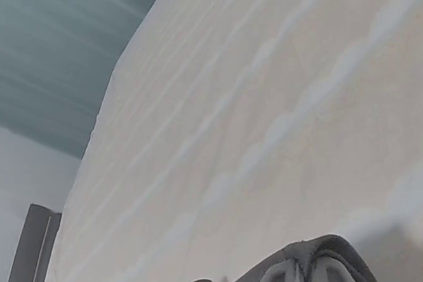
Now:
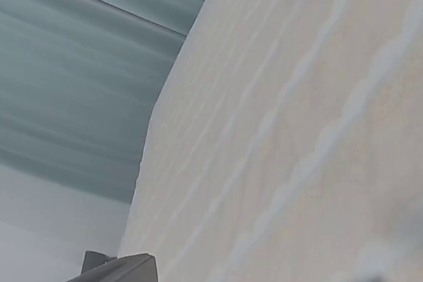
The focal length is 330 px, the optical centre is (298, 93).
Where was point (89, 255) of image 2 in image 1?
[34, 209]
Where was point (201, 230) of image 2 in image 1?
[167, 174]
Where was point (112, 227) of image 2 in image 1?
[61, 180]
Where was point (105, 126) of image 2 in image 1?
[67, 75]
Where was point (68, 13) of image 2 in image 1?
out of view
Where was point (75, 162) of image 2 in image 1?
[32, 110]
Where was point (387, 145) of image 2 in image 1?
out of view
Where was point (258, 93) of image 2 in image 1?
[254, 25]
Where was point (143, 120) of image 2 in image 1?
[107, 74]
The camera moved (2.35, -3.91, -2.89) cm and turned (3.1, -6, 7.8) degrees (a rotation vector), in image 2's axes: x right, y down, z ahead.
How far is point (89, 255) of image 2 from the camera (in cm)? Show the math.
Match in image 1: (34, 209)
Lens distortion: too large to triangulate
Depth by eye ≈ 196.6 cm
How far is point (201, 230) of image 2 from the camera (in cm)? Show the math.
Match in image 1: (167, 174)
Lens distortion: too large to triangulate
Depth by eye ≈ 32.5 cm
